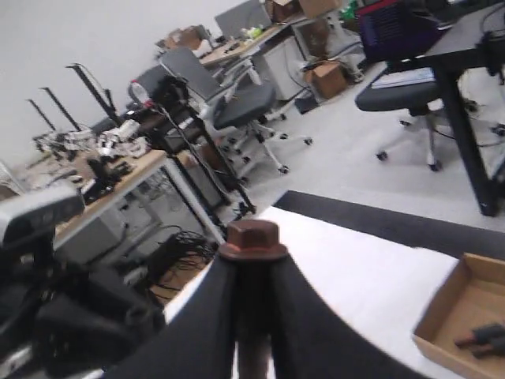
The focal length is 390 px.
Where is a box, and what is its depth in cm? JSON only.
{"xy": [327, 78], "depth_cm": 327.6}
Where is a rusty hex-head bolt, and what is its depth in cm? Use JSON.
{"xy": [253, 238], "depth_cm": 10.9}
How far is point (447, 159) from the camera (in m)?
1.961
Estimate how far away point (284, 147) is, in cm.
302.2
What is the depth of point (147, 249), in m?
2.721
